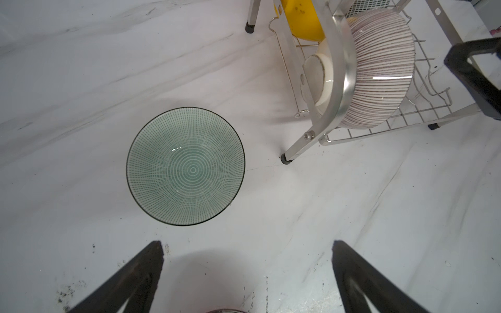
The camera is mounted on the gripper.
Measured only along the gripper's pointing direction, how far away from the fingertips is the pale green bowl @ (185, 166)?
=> 12.7 centimetres.
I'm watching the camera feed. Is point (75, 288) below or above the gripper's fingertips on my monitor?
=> Below.
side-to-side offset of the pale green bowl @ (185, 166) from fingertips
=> Left by 7.5 centimetres.
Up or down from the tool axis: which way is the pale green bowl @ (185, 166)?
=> Down.
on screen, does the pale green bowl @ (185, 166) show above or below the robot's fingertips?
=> Above.
